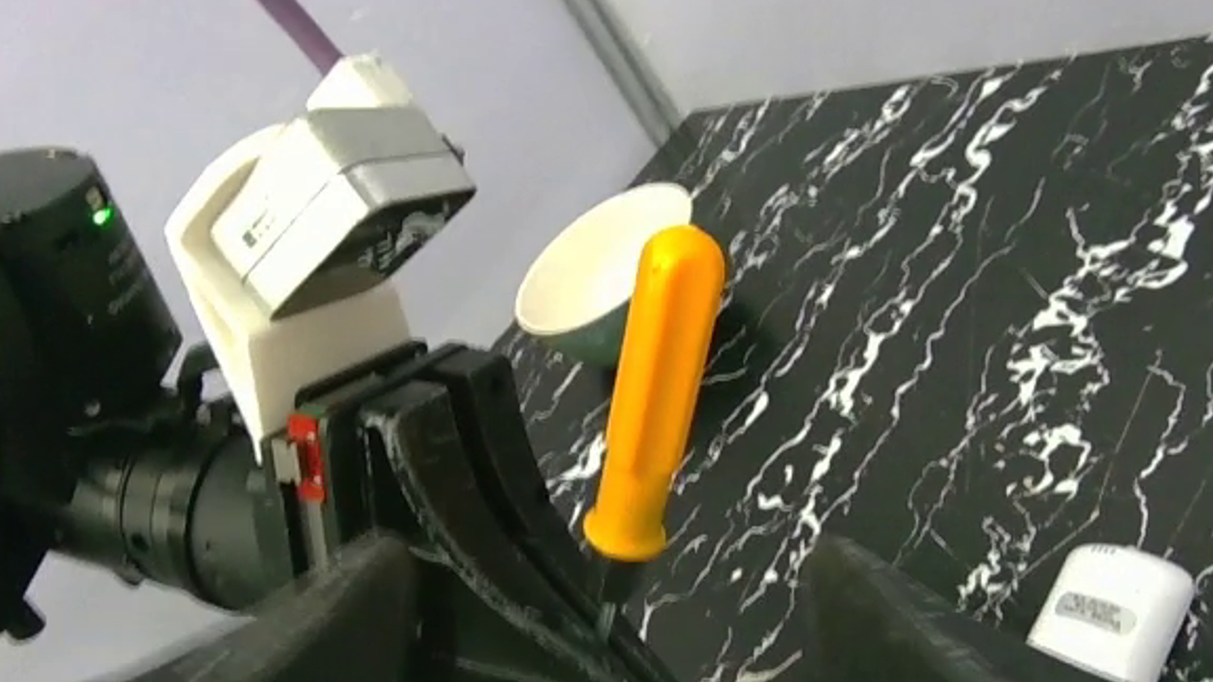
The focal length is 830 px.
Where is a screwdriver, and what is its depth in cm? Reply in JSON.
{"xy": [683, 270], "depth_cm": 15.2}
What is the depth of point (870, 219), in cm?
58.0
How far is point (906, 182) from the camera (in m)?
0.58
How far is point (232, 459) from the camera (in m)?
0.21
